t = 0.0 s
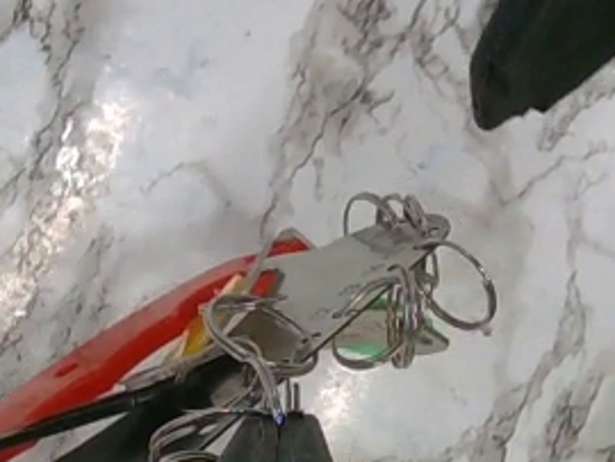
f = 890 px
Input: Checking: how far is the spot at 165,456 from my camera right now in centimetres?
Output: I'd say 16.0 centimetres.
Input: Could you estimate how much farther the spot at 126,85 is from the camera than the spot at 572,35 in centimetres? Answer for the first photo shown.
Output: Roughly 21.2 centimetres.
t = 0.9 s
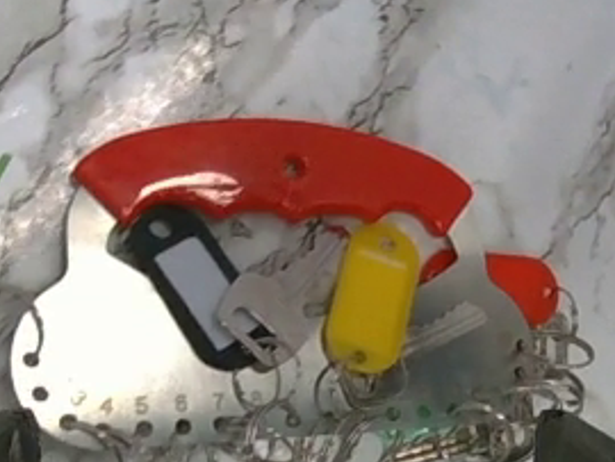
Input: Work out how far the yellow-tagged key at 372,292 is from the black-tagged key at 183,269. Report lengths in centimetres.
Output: approx 5.3 centimetres
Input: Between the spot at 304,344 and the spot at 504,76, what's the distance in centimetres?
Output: Straight line: 11.5 centimetres.
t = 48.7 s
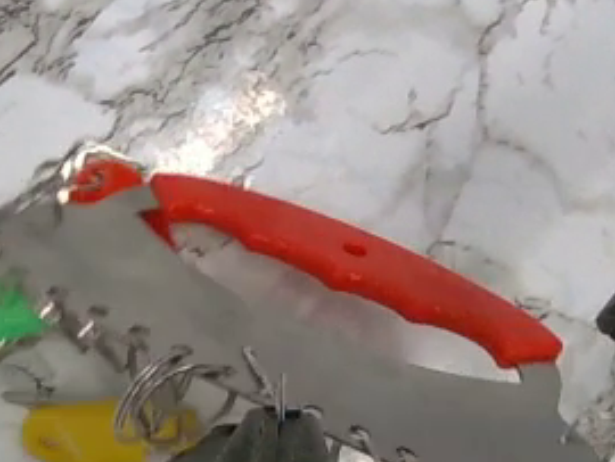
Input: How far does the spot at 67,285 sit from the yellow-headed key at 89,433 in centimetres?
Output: The distance is about 4.5 centimetres.
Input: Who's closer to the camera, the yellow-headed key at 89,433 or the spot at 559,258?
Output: The yellow-headed key at 89,433 is nearer.
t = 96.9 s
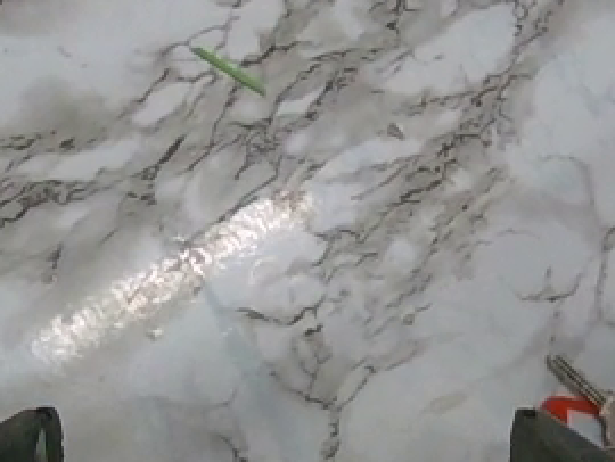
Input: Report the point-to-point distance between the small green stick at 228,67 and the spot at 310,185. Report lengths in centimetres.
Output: approx 4.9 centimetres
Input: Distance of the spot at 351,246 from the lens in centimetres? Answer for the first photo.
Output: Around 18.8 centimetres.
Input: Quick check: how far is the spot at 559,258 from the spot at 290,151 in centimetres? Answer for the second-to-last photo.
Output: Close to 9.6 centimetres.
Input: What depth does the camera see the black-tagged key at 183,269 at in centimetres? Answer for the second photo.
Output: 23.6 centimetres, roughly.
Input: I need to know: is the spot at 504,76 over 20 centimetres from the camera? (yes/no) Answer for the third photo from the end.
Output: Yes.
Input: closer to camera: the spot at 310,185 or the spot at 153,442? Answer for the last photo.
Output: The spot at 153,442, by the look of it.
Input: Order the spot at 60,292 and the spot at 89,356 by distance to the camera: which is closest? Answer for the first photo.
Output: The spot at 89,356 is closer.
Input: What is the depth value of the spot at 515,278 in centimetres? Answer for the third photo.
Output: 28.4 centimetres from the camera.
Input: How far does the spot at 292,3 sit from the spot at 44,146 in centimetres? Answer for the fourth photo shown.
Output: It's about 10.8 centimetres.
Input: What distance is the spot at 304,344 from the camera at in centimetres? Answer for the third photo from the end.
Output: I'd say 24.9 centimetres.
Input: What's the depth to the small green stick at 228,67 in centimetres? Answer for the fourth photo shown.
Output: Depth: 31.1 centimetres.
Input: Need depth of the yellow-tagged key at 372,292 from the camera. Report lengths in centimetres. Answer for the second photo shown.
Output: Somewhere near 25.0 centimetres.
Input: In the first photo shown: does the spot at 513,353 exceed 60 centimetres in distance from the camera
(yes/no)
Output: No.
